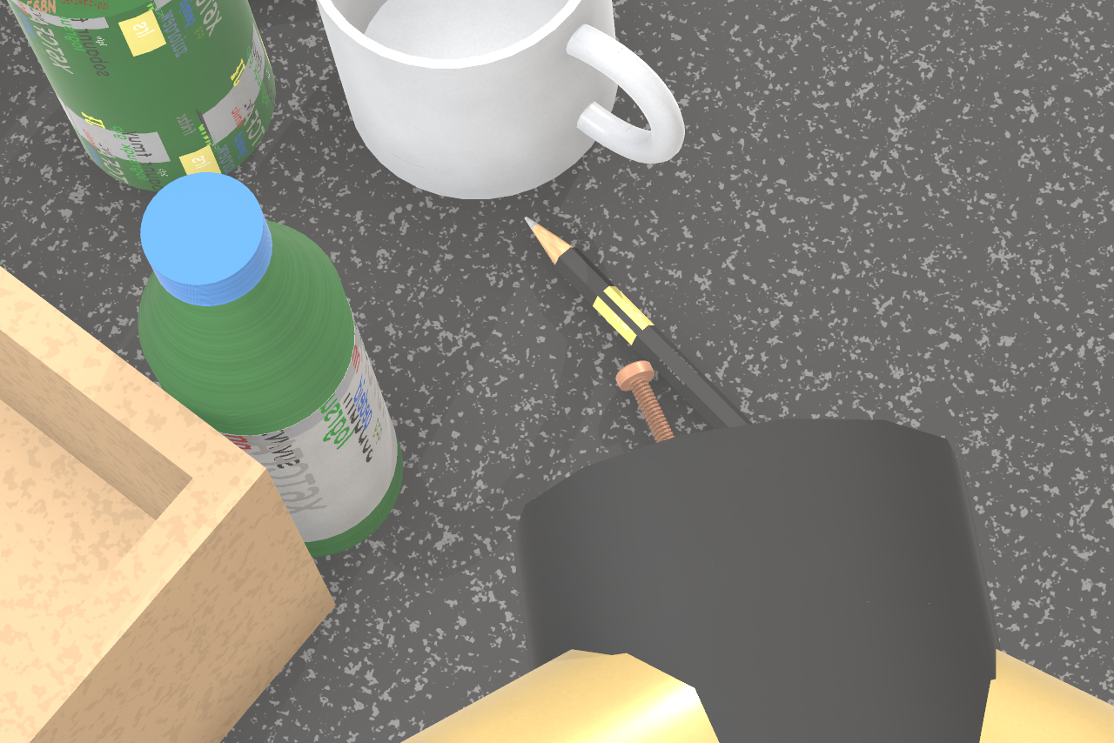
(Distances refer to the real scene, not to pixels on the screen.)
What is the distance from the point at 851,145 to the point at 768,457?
29.5cm

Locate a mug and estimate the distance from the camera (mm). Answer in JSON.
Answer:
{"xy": [494, 97], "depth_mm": 777}

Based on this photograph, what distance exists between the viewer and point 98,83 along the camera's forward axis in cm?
77.5

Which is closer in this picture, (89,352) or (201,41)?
(89,352)

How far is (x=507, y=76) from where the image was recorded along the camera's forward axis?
2.522ft

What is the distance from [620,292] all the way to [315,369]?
156 millimetres

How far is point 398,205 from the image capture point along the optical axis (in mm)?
840

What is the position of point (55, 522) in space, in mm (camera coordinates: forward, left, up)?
(805, 151, -45)

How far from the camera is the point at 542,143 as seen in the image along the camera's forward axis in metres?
0.815

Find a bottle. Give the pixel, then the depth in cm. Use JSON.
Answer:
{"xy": [268, 355], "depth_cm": 67.4}

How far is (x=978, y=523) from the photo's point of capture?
31.02 inches

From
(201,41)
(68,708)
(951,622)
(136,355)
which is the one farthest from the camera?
(136,355)

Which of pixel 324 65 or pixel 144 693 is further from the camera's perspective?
pixel 324 65

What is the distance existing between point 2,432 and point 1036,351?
31.5cm

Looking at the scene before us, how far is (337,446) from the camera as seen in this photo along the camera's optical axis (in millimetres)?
731

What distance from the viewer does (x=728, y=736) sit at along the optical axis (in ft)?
1.766

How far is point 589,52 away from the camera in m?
0.770

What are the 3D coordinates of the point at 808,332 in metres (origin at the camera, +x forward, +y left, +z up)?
(0.814, -0.076, 0.012)

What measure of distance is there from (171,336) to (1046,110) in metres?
0.307
